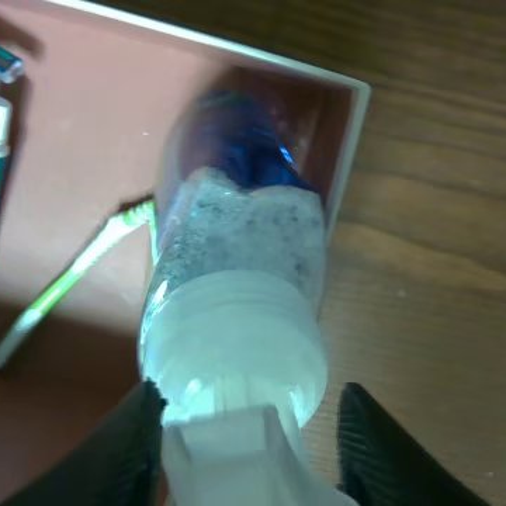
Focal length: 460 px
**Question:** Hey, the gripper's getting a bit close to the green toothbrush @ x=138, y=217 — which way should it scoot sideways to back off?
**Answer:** right

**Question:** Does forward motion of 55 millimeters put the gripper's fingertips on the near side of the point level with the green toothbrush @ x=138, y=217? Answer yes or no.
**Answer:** yes

